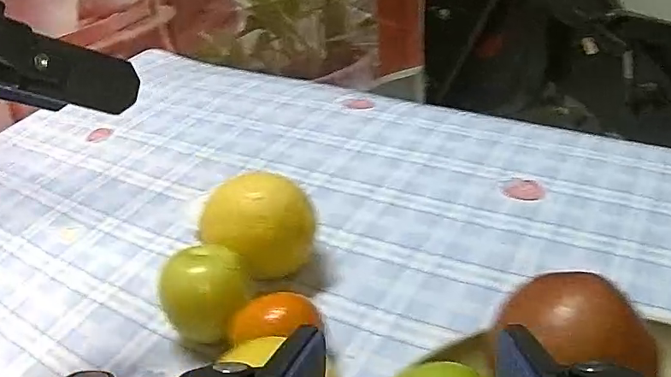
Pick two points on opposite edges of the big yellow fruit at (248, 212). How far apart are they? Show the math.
Actual span ≈ 5.8 cm
Opposite edges: (215, 189), (310, 254)
Span in pixels = √((310 - 215)² + (254 - 189)²) = 115 px
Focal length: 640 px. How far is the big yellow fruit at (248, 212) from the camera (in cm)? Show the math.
Depth = focal length × actual span / span in pixels = 640 × 5.8 / 115 = 32.3 cm
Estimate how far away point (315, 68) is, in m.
1.19
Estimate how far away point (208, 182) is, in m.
0.42
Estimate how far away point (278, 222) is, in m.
0.30
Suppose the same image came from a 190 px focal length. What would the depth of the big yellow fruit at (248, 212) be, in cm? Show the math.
Depth = focal length × actual span / span in pixels = 190 × 5.8 / 115 = 9.6 cm
